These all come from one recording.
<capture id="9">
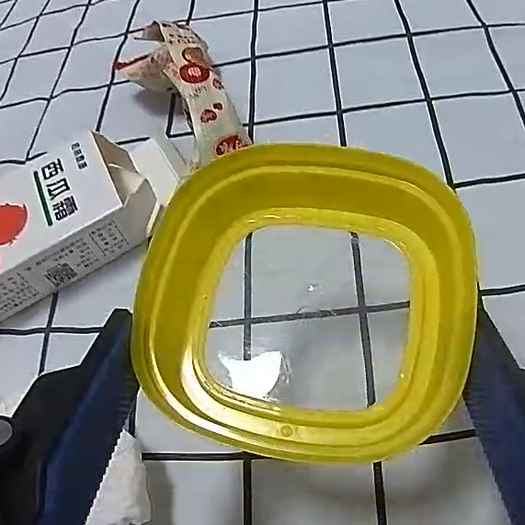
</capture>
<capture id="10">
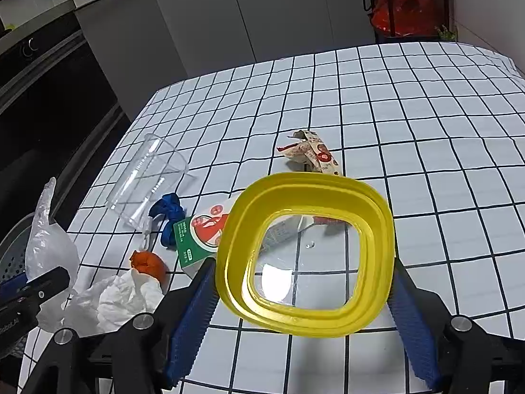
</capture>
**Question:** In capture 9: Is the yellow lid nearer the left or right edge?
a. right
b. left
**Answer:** a

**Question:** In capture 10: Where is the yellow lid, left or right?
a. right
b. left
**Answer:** a

